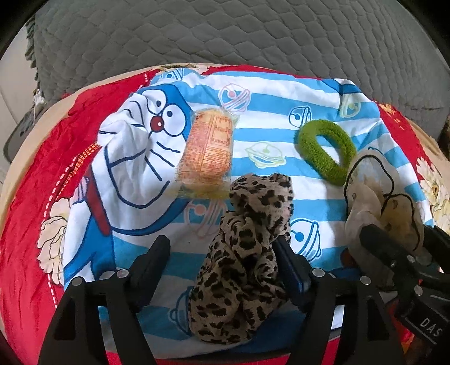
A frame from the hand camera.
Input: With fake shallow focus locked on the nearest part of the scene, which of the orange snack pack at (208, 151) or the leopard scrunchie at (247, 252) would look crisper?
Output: The leopard scrunchie.
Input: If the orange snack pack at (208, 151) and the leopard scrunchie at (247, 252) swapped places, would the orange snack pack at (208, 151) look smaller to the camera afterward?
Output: No.
